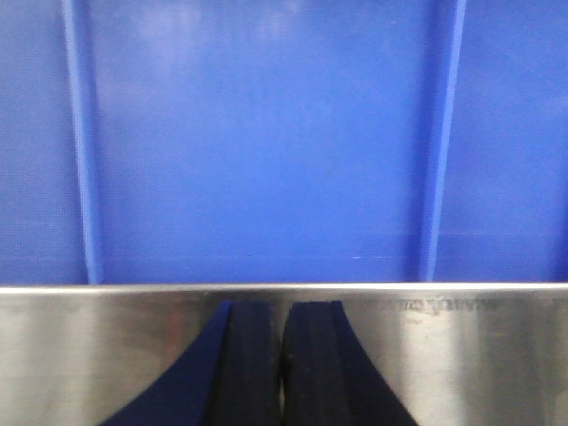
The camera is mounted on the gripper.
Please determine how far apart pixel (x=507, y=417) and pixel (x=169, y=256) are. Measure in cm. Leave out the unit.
15.4

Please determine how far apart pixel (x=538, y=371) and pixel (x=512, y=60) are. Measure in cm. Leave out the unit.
12.6

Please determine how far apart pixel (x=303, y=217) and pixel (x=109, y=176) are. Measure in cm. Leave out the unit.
8.1

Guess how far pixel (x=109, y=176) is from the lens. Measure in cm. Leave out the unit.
19.0

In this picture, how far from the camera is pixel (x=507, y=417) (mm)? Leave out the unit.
199

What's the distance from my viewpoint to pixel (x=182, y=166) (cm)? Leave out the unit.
19.1

